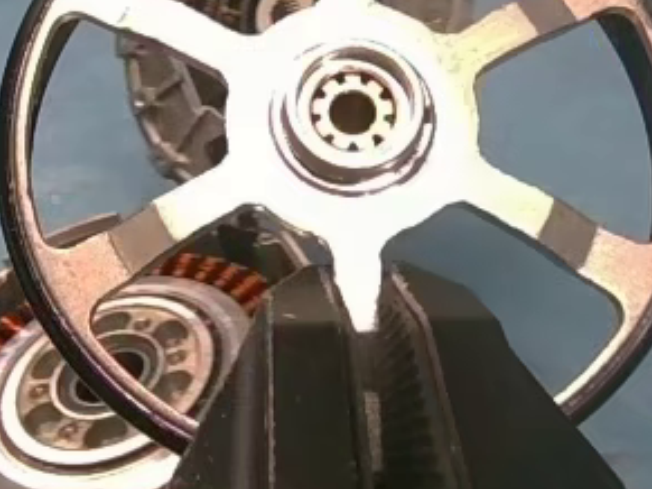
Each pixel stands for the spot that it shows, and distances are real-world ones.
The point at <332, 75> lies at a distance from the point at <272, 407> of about five centimetres.
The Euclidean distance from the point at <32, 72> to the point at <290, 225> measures four centimetres.
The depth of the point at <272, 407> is seven centimetres.
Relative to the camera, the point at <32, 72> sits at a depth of ten centimetres.
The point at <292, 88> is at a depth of ten centimetres.
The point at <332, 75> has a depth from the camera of ten centimetres.
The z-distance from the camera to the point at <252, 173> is ten centimetres.
